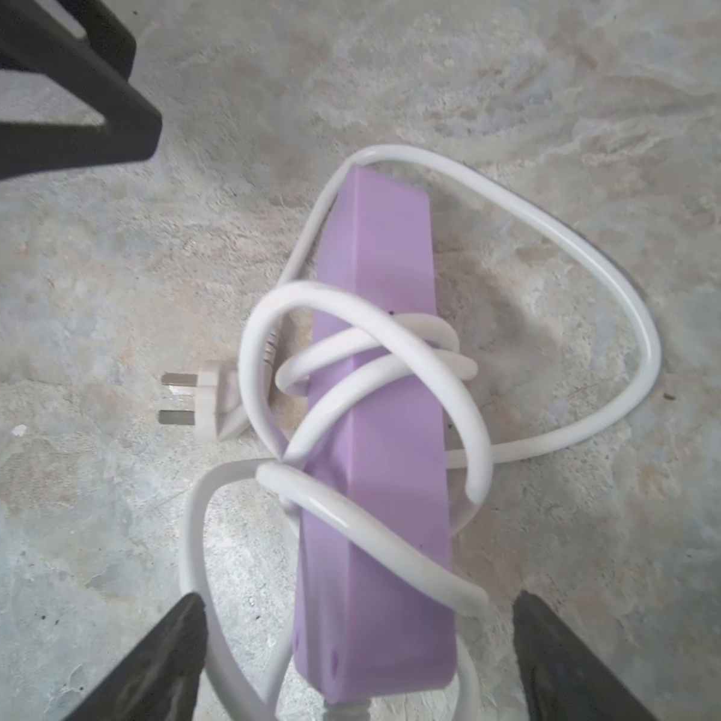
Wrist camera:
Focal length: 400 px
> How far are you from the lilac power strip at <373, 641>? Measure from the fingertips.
1.5 centimeters.
